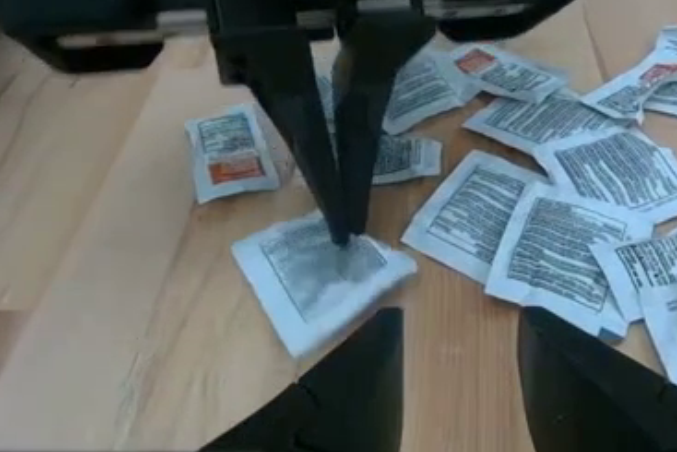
Question: Please estimate the fingertips' distance from the white packet at (x=318, y=281). In cm, please.
Answer: About 10.9 cm straight-line.

